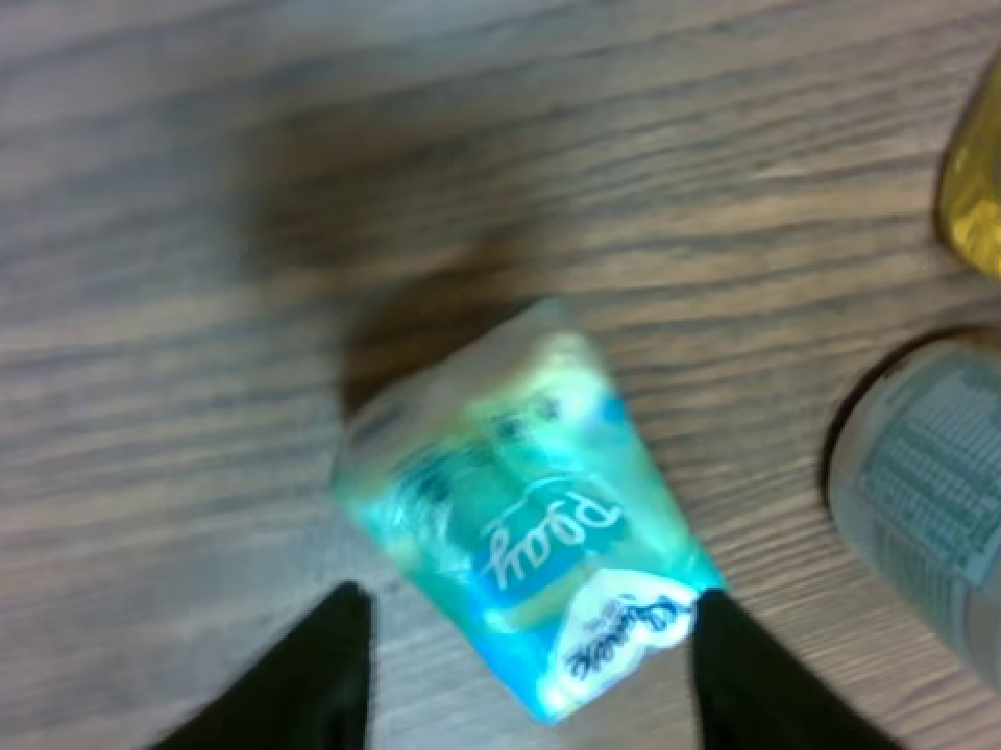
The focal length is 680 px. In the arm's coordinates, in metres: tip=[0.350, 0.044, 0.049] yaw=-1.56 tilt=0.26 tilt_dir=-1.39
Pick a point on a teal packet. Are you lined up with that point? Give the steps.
Teal packet: pixel (499, 480)
Going straight down, the gripper lands at: (521, 538)
Gap right in the picture ~ -0.002 m
Gap up in the picture ~ 0.009 m
Picture right, in the arm's axes = (cos(yaw), sin(yaw)) = (cos(-1.56), sin(-1.56)) = (0.011, -1.000)
Picture up, in the arm's axes = (-sin(yaw), cos(yaw)) = (1.000, 0.011)
Move = gap right * picture right + gap up * picture up = -0.002 * (0.011, -1.000) + 0.009 * (1.000, 0.011) = (0.009, 0.002) m
Target = tip + move = (0.350, 0.044) + (0.009, 0.002) = (0.359, 0.046) m
Distance to move = sqrt(0.009**2 + 0.002**2) = 0.009 m
Lined up (within 0.02 m)? 0.009 < 0.02, so yes
